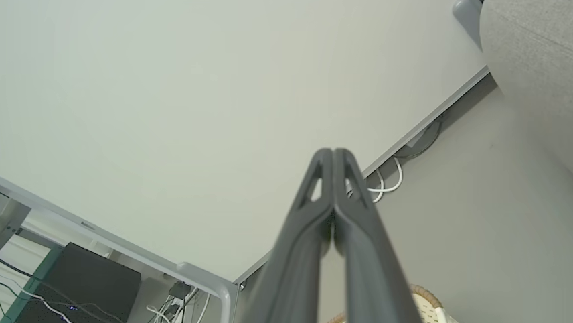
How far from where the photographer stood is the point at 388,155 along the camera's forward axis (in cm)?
77.8

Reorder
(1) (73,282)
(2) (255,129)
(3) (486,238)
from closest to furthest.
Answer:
(3) (486,238) < (2) (255,129) < (1) (73,282)

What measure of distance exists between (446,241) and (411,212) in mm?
122

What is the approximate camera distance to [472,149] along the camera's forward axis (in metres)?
0.667

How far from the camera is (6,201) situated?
33.71 inches

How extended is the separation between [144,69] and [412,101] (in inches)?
21.90

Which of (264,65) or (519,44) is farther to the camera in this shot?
(264,65)

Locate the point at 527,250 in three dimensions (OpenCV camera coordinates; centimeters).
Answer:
(37.7, 14.2, 47.0)

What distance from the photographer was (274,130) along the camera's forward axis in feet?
2.430

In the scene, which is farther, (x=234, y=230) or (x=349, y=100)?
(x=234, y=230)

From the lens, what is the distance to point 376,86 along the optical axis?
2.234ft

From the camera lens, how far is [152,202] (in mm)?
854

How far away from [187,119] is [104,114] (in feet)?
0.538

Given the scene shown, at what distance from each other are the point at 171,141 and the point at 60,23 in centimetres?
29.0

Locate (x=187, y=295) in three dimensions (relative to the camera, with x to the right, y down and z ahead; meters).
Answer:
(-0.398, 0.541, 1.420)

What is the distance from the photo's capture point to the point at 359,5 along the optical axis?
59.1 centimetres

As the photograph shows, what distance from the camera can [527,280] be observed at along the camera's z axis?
17.72 inches

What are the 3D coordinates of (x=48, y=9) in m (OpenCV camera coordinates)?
(-0.418, -0.268, 0.606)

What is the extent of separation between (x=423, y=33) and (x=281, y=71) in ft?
0.978

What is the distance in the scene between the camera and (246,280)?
3.616 feet

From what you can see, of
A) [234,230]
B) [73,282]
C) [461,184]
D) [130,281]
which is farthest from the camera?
[130,281]

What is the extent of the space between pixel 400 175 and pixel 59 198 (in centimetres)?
82.3

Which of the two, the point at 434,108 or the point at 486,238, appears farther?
the point at 434,108
